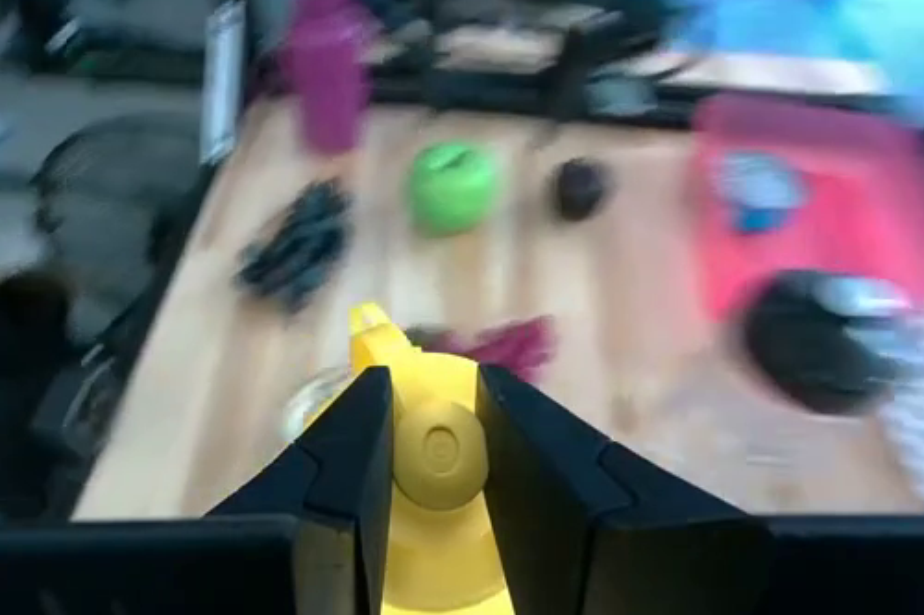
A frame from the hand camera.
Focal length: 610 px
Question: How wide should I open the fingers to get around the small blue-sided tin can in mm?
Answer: 79 mm or so.

